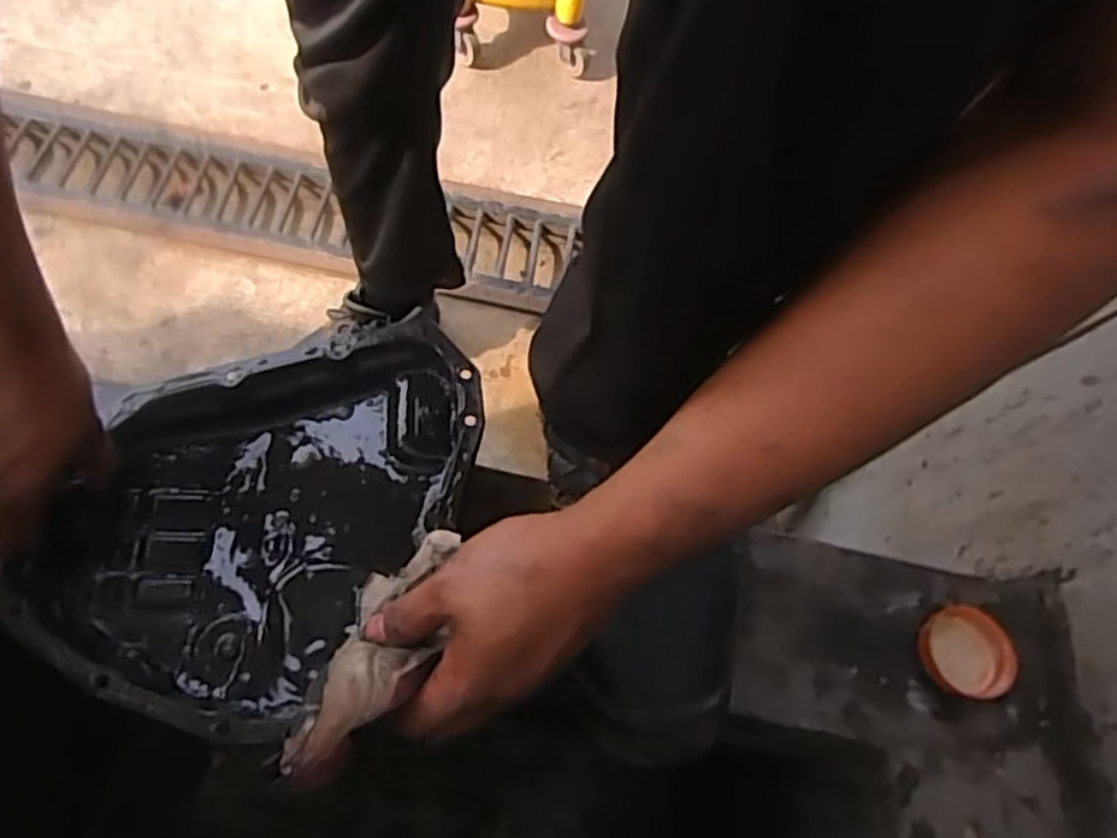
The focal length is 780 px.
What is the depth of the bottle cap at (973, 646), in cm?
50.2
